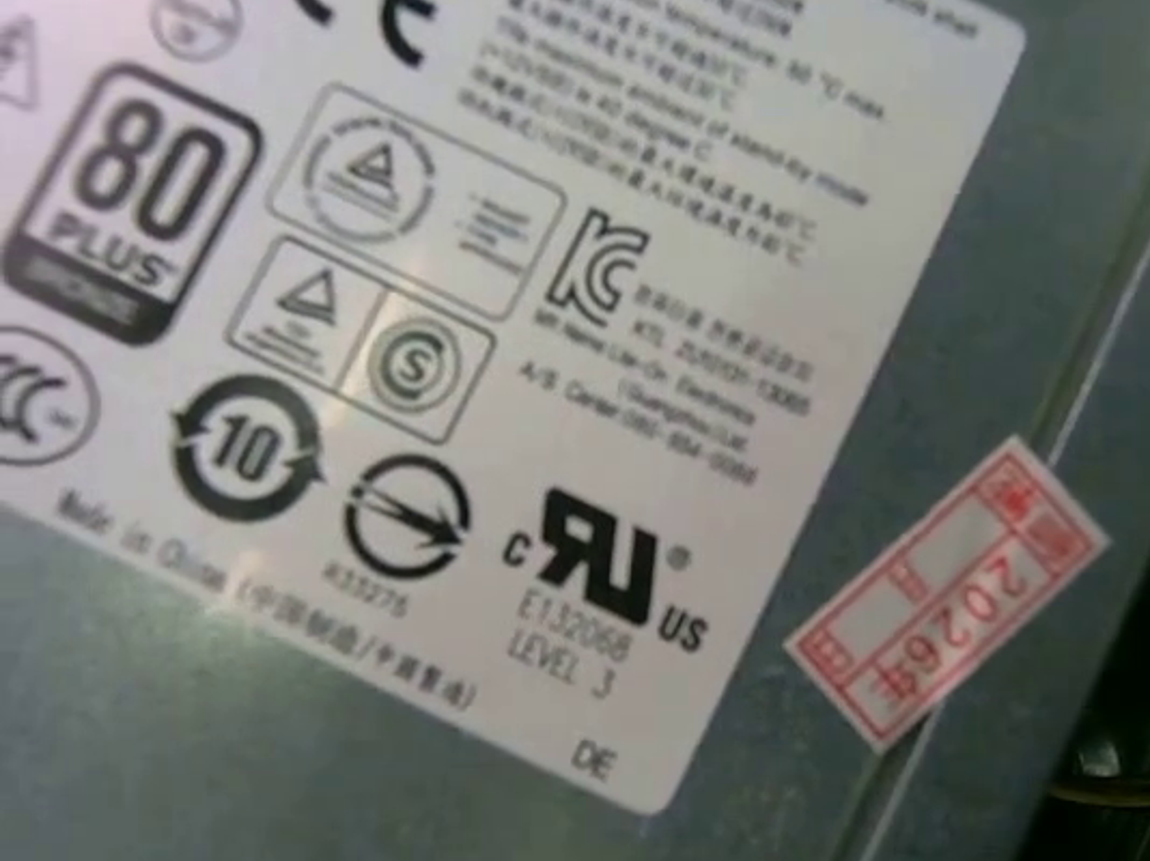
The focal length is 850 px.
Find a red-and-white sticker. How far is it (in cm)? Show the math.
Pixel: (955, 588)
Opposite edges: (831, 700), (1064, 489)
Size in pixels = sqrt((1064 - 831)^2 + (700 - 489)^2) = 314 px
True size ≈ 1.5 cm
Depth = focal length * true size / size in pixels = 850 * 1.5 / 314 = 4.1 cm
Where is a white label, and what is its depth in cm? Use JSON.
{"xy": [457, 293], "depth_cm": 4.1}
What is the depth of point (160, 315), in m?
0.04
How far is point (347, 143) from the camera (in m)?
0.04
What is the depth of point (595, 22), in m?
0.04
